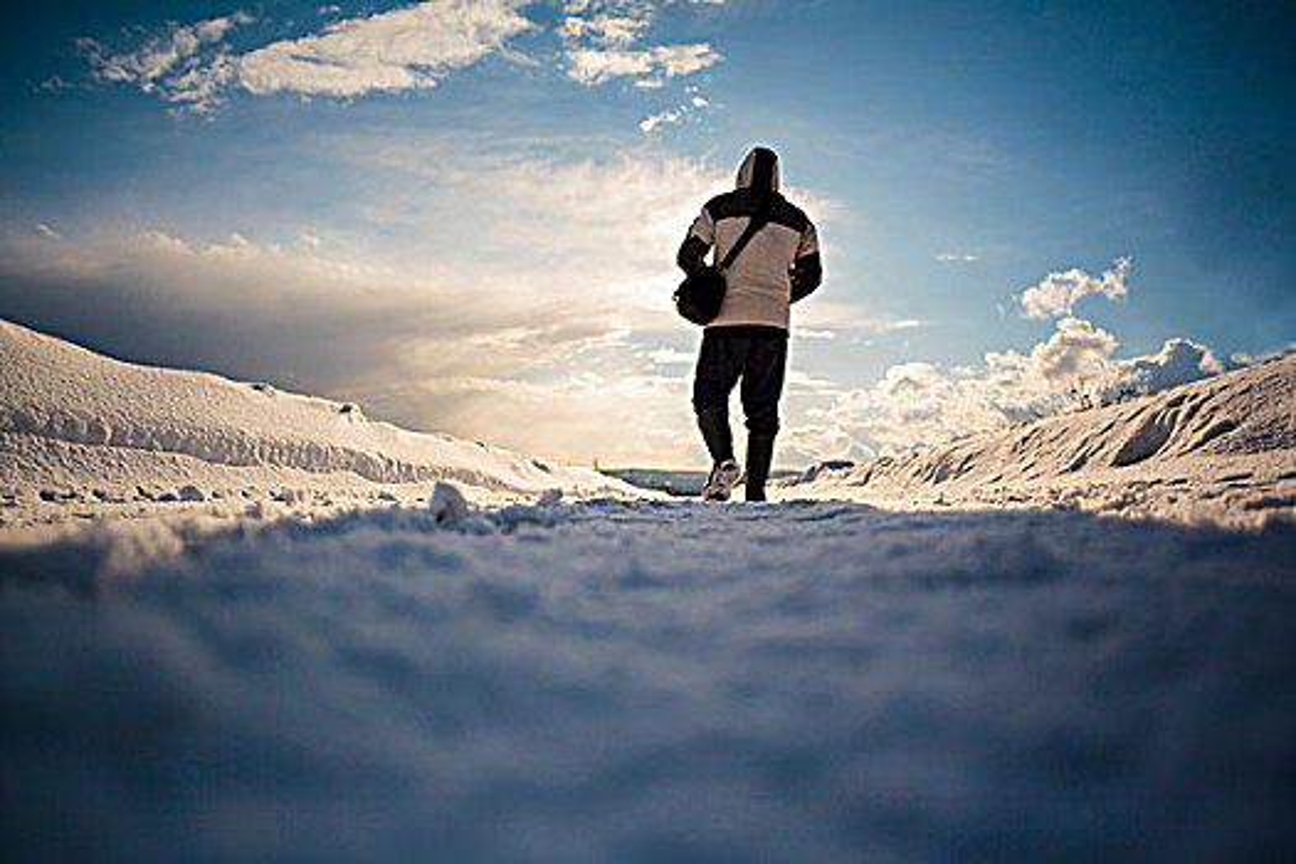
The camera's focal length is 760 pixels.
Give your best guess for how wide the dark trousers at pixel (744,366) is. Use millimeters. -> 466
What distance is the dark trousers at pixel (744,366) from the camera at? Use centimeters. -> 378.9
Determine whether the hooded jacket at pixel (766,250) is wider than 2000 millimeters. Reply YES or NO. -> NO.
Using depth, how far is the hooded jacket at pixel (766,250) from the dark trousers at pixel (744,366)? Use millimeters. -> 593
